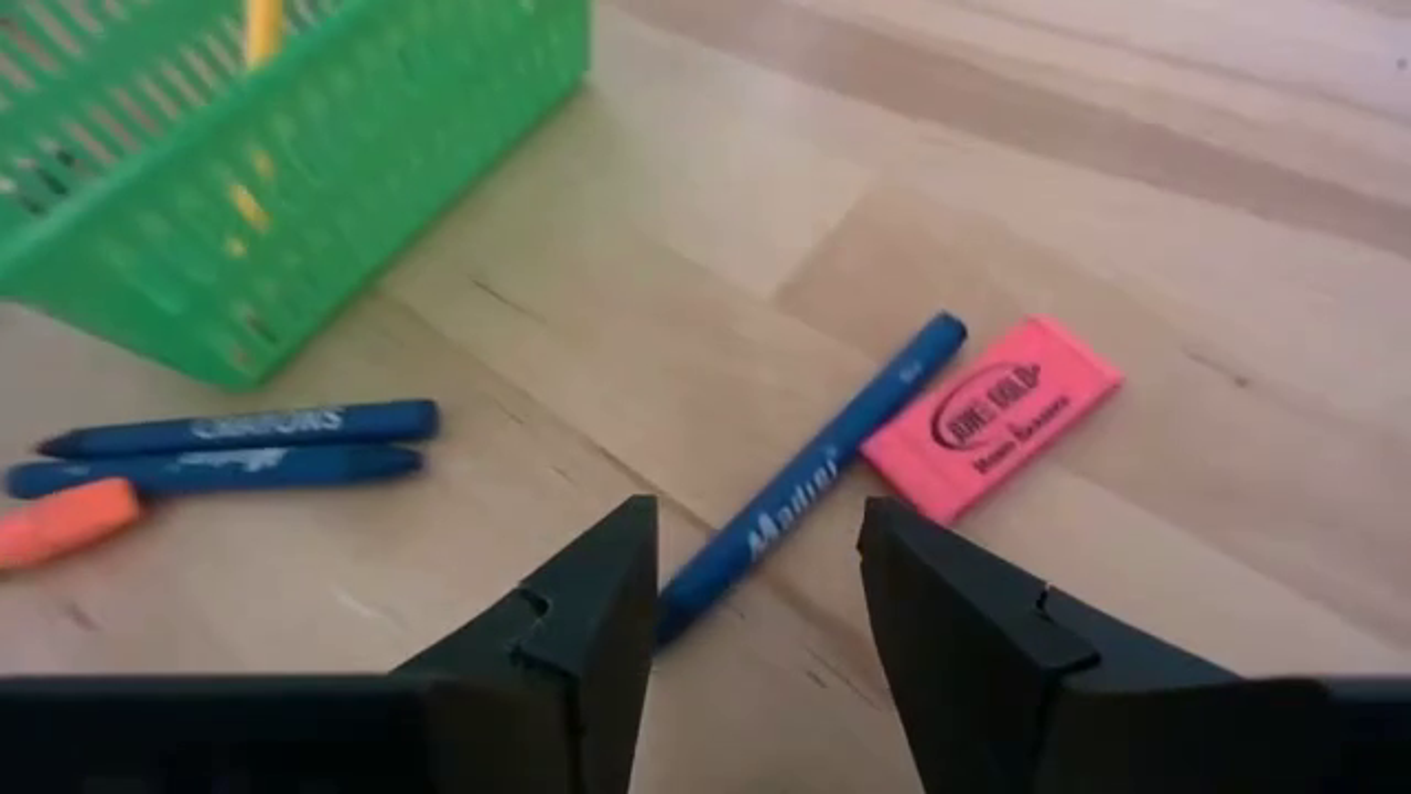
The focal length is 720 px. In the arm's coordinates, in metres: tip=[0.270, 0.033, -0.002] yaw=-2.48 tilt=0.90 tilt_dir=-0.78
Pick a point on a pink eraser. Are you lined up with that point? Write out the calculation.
Pink eraser: pixel (995, 413)
Where the gripper would land if it went straight down: (781, 562)
Offset right in the image ≈ 0.039 m
Offset up in the image ≈ 0.023 m
Image right, in the arm's axes = (cos(yaw), sin(yaw)) = (cos(-2.48), sin(-2.48)) = (-0.789, -0.614)
Image up, in the arm's axes = (-sin(yaw), cos(yaw)) = (0.614, -0.789)
Move = offset right · image right + offset up · image up = 0.039 · (-0.789, -0.614) + 0.023 · (0.614, -0.789) = (-0.017, -0.042) m
Goal = tip + move = (0.270, 0.033) + (-0.017, -0.042) = (0.253, -0.009) m
Length of the move = √((-0.017)² + (-0.042)²) = 0.045 m
Lined up (within 0.02 m)? 0.045 ≥ 0.02, so no
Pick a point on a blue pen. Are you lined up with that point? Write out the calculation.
Blue pen: pixel (805, 479)
Where the gripper would land if it went straight down: (781, 562)
Offset right in the image ≈ 0.005 m
Offset up in the image ≈ 0.013 m
Image right, in the arm's axes = (cos(yaw), sin(yaw)) = (cos(-2.48), sin(-2.48)) = (-0.789, -0.614)
Image up, in the arm's axes = (-sin(yaw), cos(yaw)) = (0.614, -0.789)
Move = offset right · image right + offset up · image up = 0.005 · (-0.789, -0.614) + 0.013 · (0.614, -0.789) = (0.004, -0.013) m
Goal = tip + move = (0.270, 0.033) + (0.004, -0.013) = (0.274, 0.020) m
Length of the move = √(0.004² + (-0.013)²) = 0.014 m
Lined up (within 0.02 m)? 0.014 < 0.02, so yes
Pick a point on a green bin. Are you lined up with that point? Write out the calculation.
Green bin: pixel (289, 153)
Where the gripper would land if it went straight down: (781, 562)
Offset right in the image ≈ -0.087 m
Offset up in the image ≈ 0.069 m
Image right, in the arm's axes = (cos(yaw), sin(yaw)) = (cos(-2.48), sin(-2.48)) = (-0.789, -0.614)
Image up, in the arm's axes = (-sin(yaw), cos(yaw)) = (0.614, -0.789)
Move = offset right · image right + offset up · image up = -0.087 · (-0.789, -0.614) + 0.069 · (0.614, -0.789) = (0.111, -0.001) m
Goal = tip + move = (0.270, 0.033) + (0.111, -0.001) = (0.381, 0.032) m
Length of the move = √(0.111² + (-0.001)²) = 0.111 m
Lined up (within 0.02 m)? 0.111 ≥ 0.02, so no
